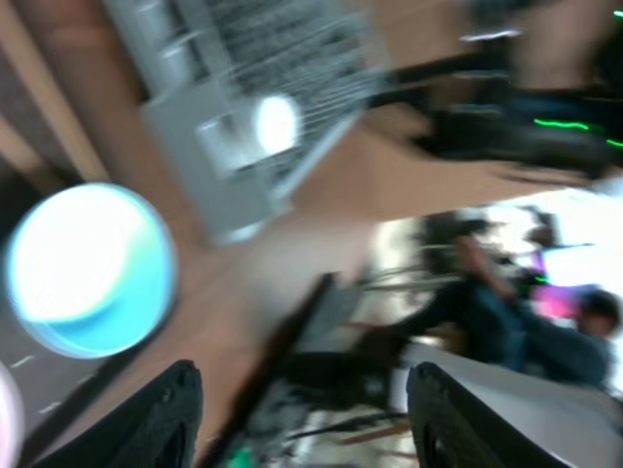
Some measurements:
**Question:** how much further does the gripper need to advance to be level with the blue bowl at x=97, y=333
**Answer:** 181 mm

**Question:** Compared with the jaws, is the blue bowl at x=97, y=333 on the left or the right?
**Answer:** left

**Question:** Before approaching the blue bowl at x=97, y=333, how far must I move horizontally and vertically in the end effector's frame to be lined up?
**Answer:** 156 mm left, 134 mm down

